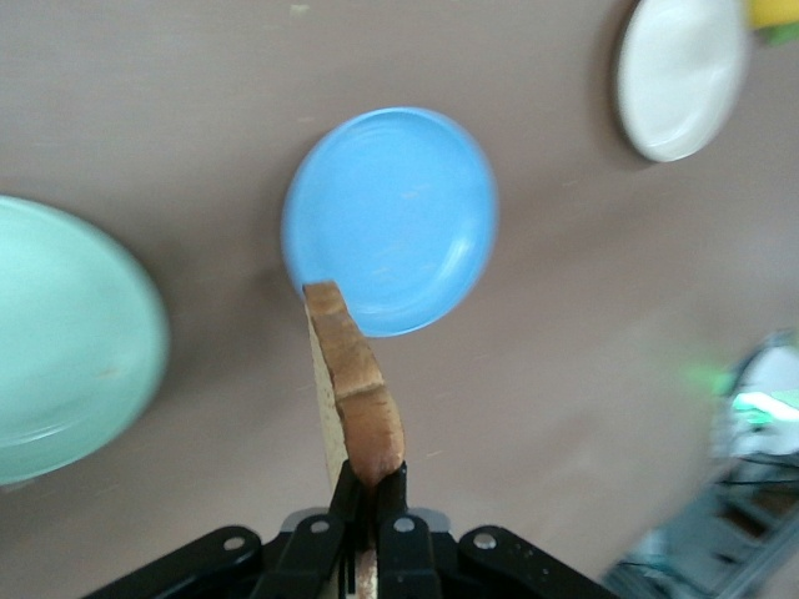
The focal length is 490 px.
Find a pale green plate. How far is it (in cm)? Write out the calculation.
Pixel: (84, 331)
Endpoints: (84, 222), (84, 456)
Apparent span = 456 - 222 = 234 px
Real span ≈ 17.9 cm
Depth = focal length * real span / apparent span = 490 * 17.9 / 234 = 37.5 cm
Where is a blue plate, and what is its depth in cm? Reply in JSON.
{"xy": [390, 212], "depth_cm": 43.5}
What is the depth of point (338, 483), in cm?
14.4
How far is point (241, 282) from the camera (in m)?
0.402
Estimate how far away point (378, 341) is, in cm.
47.9
